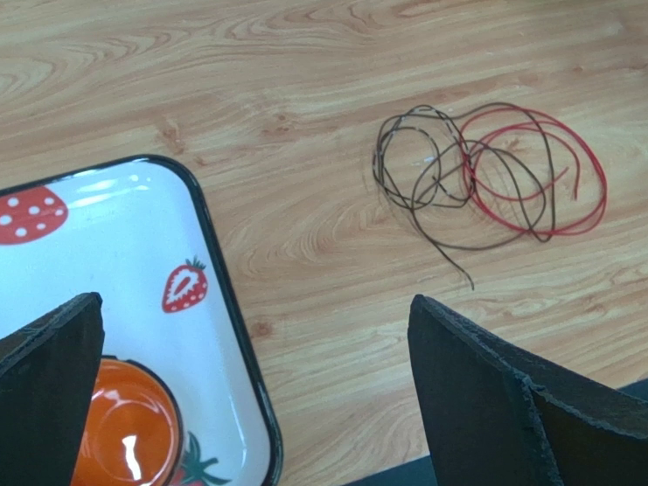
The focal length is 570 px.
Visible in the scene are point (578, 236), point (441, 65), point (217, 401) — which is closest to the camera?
point (217, 401)

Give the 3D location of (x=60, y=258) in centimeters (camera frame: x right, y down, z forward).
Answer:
(-19.3, 1.1, 39.5)

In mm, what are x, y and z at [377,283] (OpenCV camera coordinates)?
(38, 30, 436)

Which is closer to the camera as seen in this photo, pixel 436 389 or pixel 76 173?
pixel 436 389

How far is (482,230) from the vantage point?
18.33 inches

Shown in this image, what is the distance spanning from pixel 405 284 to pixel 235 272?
12.8 cm

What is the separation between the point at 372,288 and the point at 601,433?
14.29 inches

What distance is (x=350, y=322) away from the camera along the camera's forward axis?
1.384 feet

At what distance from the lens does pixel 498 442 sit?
0.321 ft

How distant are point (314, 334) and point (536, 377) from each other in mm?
324

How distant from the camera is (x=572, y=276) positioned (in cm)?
46.5

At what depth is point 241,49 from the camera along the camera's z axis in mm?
486

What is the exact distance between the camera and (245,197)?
44.0 cm

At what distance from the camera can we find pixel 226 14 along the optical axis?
0.496 metres

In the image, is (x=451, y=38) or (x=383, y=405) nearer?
(x=383, y=405)

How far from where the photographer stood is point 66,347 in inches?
4.47

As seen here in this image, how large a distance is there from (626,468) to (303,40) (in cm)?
48.2

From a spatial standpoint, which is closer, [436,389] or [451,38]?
[436,389]

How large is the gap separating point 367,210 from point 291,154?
7.6 centimetres

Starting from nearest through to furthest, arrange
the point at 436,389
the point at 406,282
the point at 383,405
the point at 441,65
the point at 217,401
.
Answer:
the point at 436,389, the point at 217,401, the point at 383,405, the point at 406,282, the point at 441,65

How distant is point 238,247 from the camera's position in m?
0.425

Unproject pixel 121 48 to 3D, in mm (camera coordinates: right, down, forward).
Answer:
(-173, -167, 466)

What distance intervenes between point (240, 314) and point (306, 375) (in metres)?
0.064
